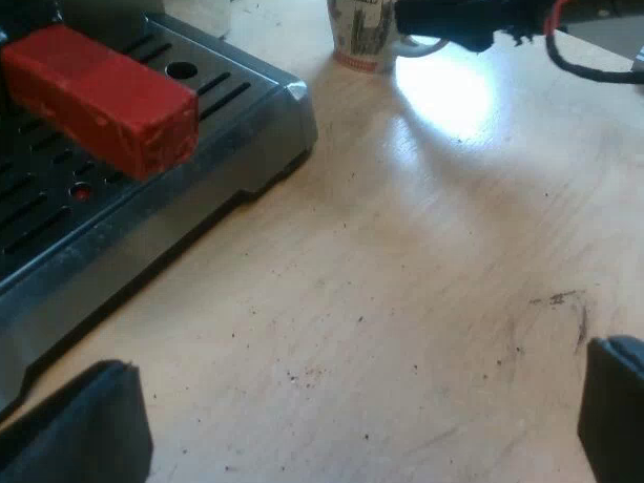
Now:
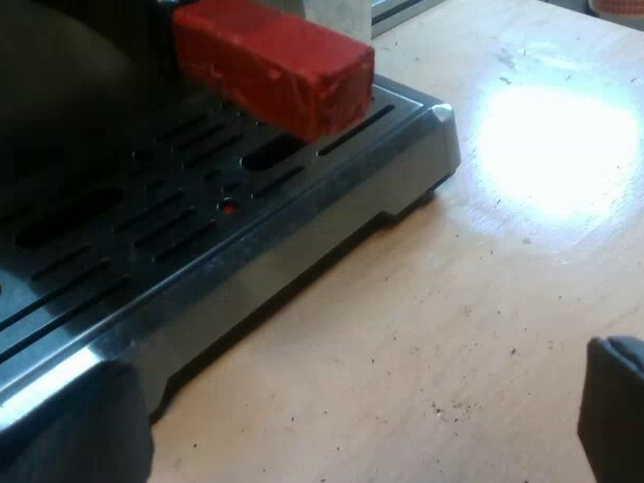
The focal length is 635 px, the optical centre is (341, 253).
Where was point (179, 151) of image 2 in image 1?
[26, 131]
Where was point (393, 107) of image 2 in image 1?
[249, 85]
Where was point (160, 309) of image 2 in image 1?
[13, 301]
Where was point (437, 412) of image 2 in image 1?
[291, 379]
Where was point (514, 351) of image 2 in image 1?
[361, 319]
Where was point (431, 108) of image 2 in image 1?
[286, 87]
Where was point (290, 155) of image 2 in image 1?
hidden
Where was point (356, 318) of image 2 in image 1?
[217, 294]
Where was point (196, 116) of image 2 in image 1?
hidden
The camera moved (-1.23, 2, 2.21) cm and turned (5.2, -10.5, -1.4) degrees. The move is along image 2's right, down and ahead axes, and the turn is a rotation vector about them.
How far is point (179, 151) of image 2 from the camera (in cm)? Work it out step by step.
Same point in image 1: (26, 131)
Lens distortion: small
With the camera's turn undone = (26, 131) rotated by (-5.2, 10.5, 1.4) degrees = (165, 191)
Disparity in y = 191 - 151 = 40 px
Pixels from centre = 191 - 253 = -62 px
Depth = (focal length · move down - pixels from centre · move ahead) / disparity = (635 · 2 - (-62) · 2.21) / 40 = (1270 - (-137.02)) / 40 = 1407.02 / 40 = 35.2 cm
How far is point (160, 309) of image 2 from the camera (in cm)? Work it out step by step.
Same point in image 1: (13, 301)
Lens distortion: small
With the camera's turn undone = (13, 301) rotated by (-5.2, 10.5, 1.4) degrees = (145, 348)
Disparity in y = 348 - 309 = 39 px
Pixels from centre = 348 - 253 = 95 px
Depth = (focal length · move down - pixels from centre · move ahead) / disparity = (635 · 2 - 95 · 2.21) / 39 = (1270 - 209.95) / 39 = 1060.05 / 39 = 27.2 cm
